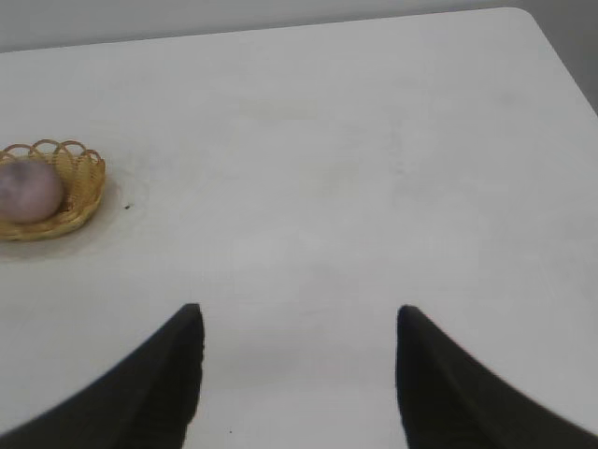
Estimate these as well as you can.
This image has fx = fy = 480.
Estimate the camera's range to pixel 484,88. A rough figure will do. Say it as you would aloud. fifty-six centimetres
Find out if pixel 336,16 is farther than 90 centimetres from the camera no
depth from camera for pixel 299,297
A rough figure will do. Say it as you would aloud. thirty-nine centimetres
